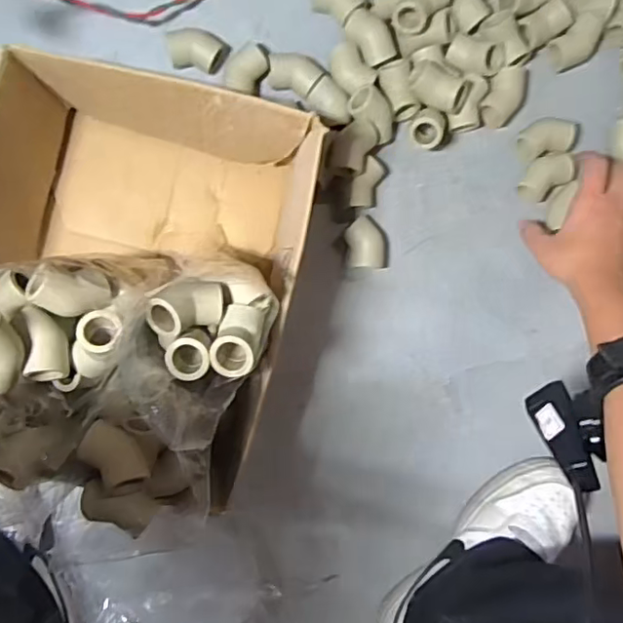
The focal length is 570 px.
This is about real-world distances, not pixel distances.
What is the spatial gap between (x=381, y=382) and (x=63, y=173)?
34.7 cm

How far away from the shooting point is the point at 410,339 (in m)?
0.552

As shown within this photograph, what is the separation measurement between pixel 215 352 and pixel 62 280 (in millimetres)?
104

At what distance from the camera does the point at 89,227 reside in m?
0.516

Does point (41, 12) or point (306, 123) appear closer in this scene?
point (306, 123)

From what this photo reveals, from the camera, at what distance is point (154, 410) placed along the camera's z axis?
36.1 cm

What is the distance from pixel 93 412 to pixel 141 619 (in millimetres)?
238

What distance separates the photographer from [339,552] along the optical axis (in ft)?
1.788

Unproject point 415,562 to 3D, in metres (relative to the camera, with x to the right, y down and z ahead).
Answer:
(0.101, 0.243, 0.547)

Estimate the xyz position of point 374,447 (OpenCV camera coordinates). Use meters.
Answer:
(0.061, 0.133, 0.552)

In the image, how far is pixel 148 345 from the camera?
14.53 inches

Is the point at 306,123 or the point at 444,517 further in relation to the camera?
the point at 444,517

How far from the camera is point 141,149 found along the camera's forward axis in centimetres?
51.5

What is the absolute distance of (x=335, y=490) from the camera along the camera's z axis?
546 mm

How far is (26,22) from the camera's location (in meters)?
0.503

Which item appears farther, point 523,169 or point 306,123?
point 523,169

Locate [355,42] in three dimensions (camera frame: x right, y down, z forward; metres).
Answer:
(0.037, -0.232, 0.520)

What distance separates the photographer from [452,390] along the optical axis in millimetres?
556

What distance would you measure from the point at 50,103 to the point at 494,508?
0.519 meters

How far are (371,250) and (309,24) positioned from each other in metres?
0.212

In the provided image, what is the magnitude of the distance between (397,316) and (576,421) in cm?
21.0
